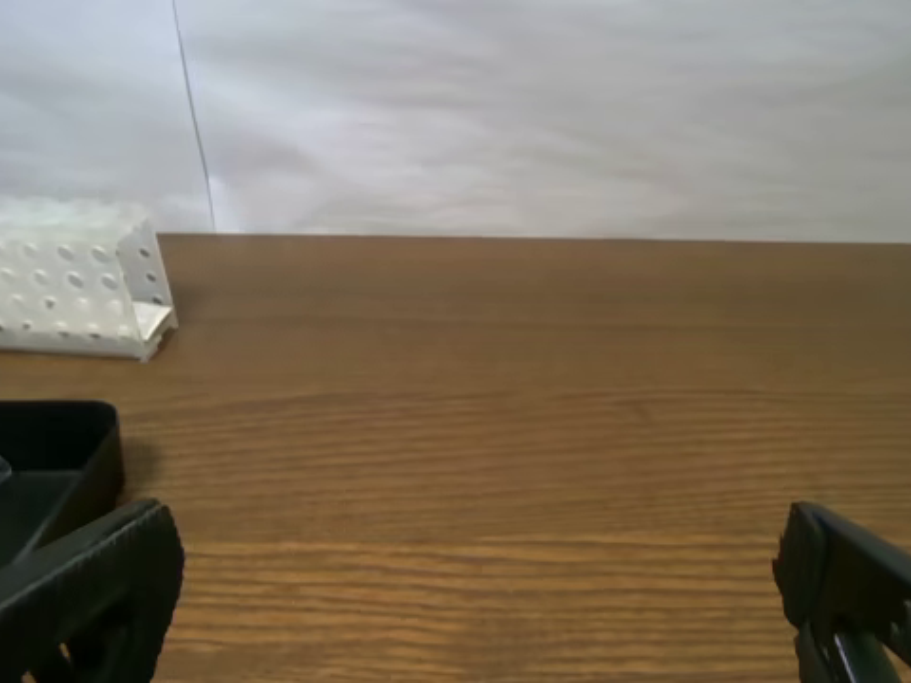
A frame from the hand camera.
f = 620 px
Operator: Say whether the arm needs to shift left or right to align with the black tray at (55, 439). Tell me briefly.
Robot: Left!
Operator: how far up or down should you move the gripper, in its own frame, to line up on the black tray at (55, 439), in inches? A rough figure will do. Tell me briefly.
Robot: You'd move 5 inches down.
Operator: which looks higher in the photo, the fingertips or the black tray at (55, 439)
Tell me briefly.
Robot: The black tray at (55, 439) is higher in the photo.
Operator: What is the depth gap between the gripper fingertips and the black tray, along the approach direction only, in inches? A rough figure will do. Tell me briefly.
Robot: 8 inches from the fingertips.
